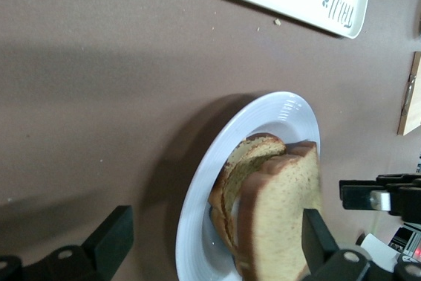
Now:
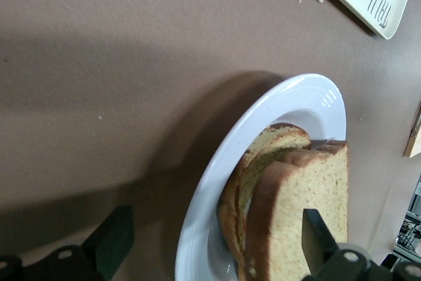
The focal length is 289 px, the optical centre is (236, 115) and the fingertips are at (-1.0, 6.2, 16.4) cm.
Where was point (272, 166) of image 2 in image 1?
[249, 178]
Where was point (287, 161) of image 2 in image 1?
[263, 171]
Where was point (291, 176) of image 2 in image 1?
[266, 184]
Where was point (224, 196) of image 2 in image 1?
[212, 202]
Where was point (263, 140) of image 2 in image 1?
[240, 152]
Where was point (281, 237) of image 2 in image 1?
[262, 234]
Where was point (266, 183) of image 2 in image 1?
[246, 193]
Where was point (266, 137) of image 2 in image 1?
[243, 149]
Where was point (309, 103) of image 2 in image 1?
[279, 115]
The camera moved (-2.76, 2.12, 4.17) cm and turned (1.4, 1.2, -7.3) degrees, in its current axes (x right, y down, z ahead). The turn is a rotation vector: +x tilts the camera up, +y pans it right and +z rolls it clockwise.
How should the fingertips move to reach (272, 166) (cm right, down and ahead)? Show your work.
Match in image 1: (249, 178)
Lens distortion: small
With the camera's turn undone = (249, 178) rotated by (-1.4, -1.2, 7.3) degrees = (234, 186)
Shift in x = 234 − 272 = -38 px
Pixels from centre = 234 − 236 = -2 px
Depth = (focal length × move right − pixels from centre × move ahead) ÷ shift = (289 × (-2.76) − (-2) × 4.17) ÷ (-38) = (-797.64 − (-8.34)) ÷ (-38) = -789.3 ÷ (-38) = 20.8 cm
Right of the camera = (x − centre x) × depth ÷ focal length = (272 − 236) × 20.8 ÷ 289 = 2.6 cm
Down from the camera = (y − centre y) × depth ÷ focal length = (166 − 115) × 20.8 ÷ 289 = 3.7 cm
From the fingertips = (right, down, depth) − fingertips = (2.6, 3.7, 20.8) − (-1.0, 6.2, 16.4) = (3.6, -2.5, 4.4) cm
Is that point where the fingertips would close? no
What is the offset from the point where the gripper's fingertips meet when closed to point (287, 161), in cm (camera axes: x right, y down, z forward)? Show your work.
Match in image 1: (263, 171)
Lens distortion: small
With the camera's turn undone = (263, 171) rotated by (-1.4, -1.2, 7.3) degrees = (249, 181)
Shift in x = 249 − 287 = -38 px
Pixels from centre = 249 − 236 = 13 px
Depth = (focal length × move right − pixels from centre × move ahead) ÷ shift = (289 × (-2.76) − 13 × 4.17) ÷ (-38) = (-797.64 − 54.21) ÷ (-38) = -851.85 ÷ (-38) = 22.4 cm
Right of the camera = (x − centre x) × depth ÷ focal length = (287 − 236) × 22.4 ÷ 289 = 4.0 cm
Down from the camera = (y − centre y) × depth ÷ focal length = (161 − 115) × 22.4 ÷ 289 = 3.6 cm
From the fingertips = (right, down, depth) − fingertips = (4.0, 3.6, 22.4) − (-1.0, 6.2, 16.4) = (5.0, -2.6, 6.0) cm
Is that point where the fingertips would close? no
